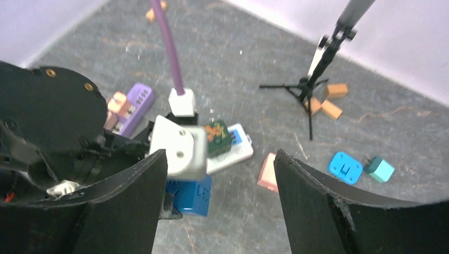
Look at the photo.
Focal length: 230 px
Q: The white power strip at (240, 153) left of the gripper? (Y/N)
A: N
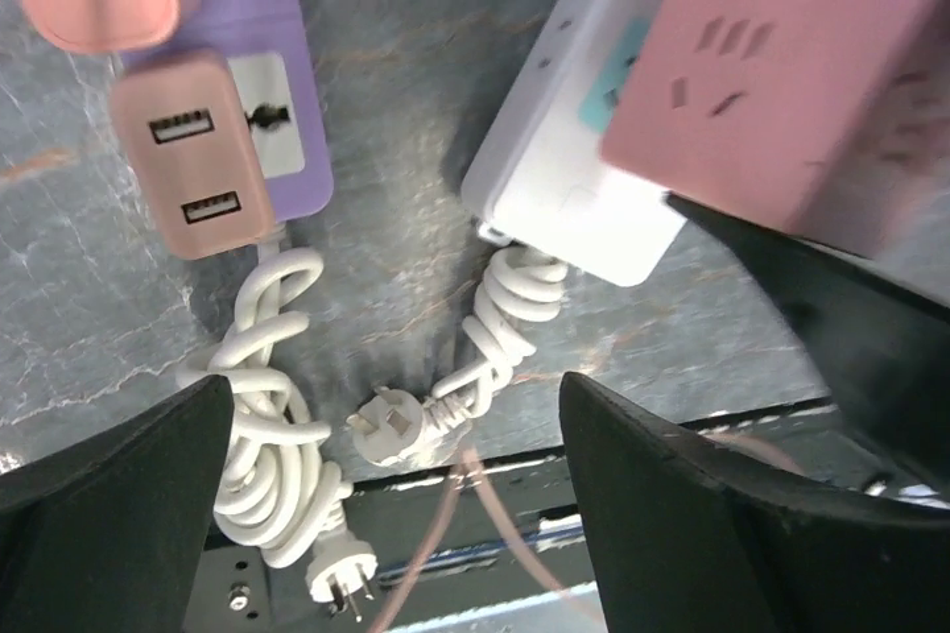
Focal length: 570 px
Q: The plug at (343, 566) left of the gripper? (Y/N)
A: Y
